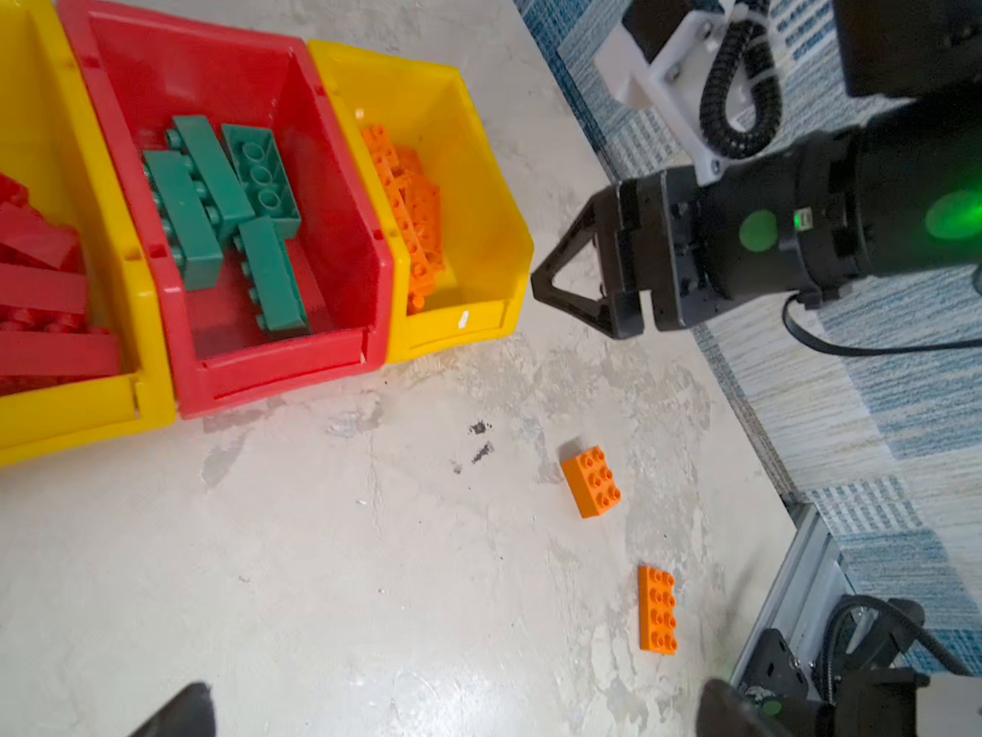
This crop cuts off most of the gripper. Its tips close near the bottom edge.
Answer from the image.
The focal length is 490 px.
1. How far are the gripper fingertips from the red bin @ (229, 386) in centimetres?
20.7 centimetres
